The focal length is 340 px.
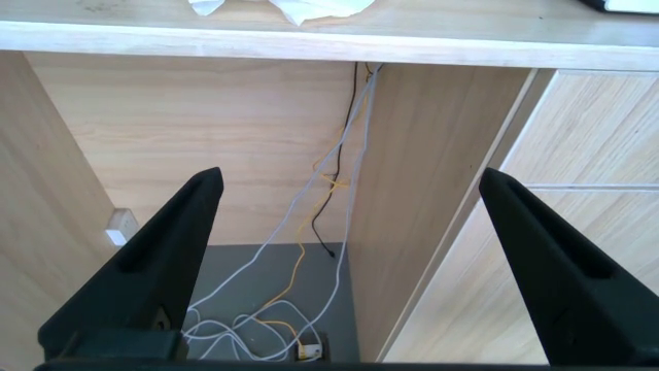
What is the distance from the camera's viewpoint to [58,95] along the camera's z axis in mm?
780

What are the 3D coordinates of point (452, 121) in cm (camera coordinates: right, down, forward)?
(15.4, -8.7, 40.6)

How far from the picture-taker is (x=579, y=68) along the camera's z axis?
0.249 m

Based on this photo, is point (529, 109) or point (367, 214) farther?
point (367, 214)

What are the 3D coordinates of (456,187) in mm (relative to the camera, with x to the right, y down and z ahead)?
(154, -7, 396)

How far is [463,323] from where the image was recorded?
0.596 m

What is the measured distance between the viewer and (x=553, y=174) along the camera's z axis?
360 millimetres

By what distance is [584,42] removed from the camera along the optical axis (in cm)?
22.9

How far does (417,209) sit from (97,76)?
2.454ft

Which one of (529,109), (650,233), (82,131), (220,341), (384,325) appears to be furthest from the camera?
(220,341)

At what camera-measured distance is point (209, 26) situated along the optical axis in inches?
7.98

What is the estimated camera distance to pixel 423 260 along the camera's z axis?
0.496m

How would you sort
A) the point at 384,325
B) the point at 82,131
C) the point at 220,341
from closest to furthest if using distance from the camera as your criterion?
the point at 384,325, the point at 82,131, the point at 220,341

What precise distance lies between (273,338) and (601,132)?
96.6cm

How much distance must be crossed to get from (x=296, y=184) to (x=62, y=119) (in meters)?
0.607

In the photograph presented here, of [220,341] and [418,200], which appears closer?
[418,200]

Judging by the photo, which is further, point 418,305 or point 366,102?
point 366,102

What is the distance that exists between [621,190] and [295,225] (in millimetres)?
889

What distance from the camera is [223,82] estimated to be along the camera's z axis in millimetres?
775

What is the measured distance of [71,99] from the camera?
78.8 cm

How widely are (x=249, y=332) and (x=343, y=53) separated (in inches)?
39.15

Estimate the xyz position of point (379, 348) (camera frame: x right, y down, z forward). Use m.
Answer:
(0.121, 0.349, 0.757)

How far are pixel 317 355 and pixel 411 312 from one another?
560 mm
